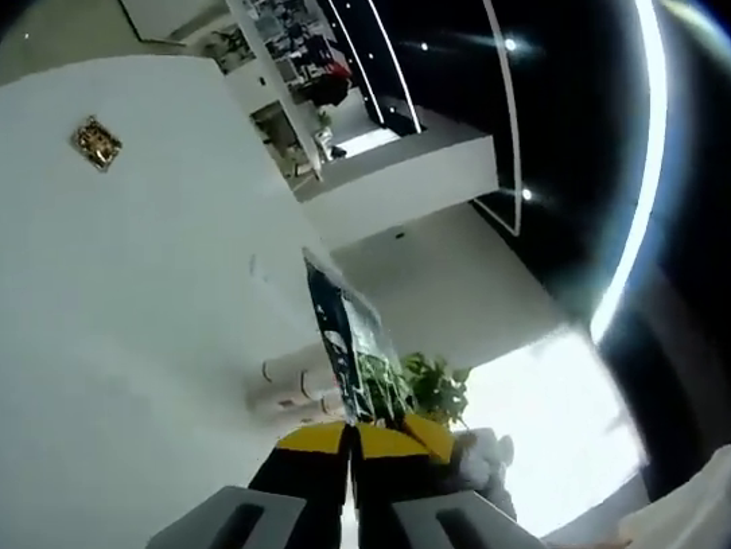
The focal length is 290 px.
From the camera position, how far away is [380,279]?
331.5 centimetres

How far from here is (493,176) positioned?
2778 millimetres

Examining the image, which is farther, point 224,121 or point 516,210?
point 516,210

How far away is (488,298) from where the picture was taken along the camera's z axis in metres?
2.83

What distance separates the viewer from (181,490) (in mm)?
148

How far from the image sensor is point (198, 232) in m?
0.35

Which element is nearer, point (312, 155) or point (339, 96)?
point (312, 155)

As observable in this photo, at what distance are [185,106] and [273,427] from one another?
575 millimetres

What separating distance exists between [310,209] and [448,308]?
1.73m

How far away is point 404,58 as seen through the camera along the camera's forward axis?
11.913 feet

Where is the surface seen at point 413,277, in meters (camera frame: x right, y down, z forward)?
(0.552, 0.037, 3.218)

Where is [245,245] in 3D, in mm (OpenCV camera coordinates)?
(-216, -55, 484)

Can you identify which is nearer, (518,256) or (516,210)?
(516,210)

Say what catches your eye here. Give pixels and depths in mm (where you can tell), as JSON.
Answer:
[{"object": "white table", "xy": [116, 294], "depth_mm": 178}, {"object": "white counter", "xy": [399, 193], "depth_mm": 2761}, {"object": "flat dark packet", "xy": [347, 342]}]

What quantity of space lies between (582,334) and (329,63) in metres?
4.98

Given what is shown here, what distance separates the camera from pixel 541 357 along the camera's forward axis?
2.28 meters

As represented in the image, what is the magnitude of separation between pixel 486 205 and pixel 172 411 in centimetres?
379.8

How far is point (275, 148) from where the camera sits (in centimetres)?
304.9
